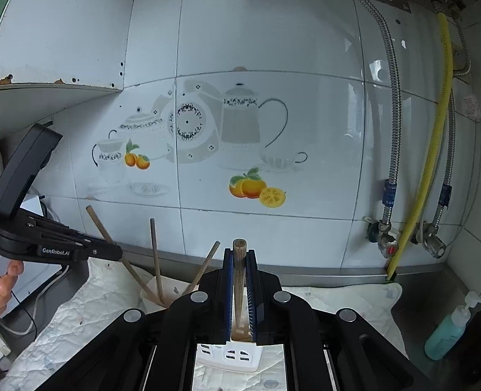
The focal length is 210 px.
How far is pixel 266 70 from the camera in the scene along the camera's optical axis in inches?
12.21

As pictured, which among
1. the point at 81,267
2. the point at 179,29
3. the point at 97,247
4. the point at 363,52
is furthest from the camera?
the point at 81,267

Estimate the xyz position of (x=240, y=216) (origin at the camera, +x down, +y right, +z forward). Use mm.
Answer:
(38, 0, 395)

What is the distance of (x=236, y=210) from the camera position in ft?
1.29

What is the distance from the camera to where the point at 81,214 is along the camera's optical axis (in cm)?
47.7

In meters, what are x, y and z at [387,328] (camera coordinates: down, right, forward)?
(0.289, 0.326, 0.320)

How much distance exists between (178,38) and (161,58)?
51mm

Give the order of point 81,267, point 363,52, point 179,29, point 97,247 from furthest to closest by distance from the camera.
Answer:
point 81,267, point 179,29, point 363,52, point 97,247

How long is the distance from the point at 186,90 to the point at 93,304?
0.52 metres

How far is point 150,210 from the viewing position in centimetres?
42.6

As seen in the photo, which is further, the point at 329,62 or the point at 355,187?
the point at 355,187

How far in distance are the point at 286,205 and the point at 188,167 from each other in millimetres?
188

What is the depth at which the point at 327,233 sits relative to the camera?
1.234 feet

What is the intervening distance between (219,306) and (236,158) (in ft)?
1.01

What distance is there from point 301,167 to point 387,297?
0.35 m

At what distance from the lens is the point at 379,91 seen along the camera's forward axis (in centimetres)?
28.2

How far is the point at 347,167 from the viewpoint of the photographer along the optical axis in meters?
0.33

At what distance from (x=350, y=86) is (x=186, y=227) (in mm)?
406

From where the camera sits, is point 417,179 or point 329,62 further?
point 417,179

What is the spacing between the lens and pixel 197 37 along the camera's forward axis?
30.5 cm

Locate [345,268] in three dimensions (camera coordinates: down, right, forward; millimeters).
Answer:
(150, 220, 389)

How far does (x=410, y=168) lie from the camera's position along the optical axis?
0.31m

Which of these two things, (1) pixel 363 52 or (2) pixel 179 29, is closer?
(1) pixel 363 52
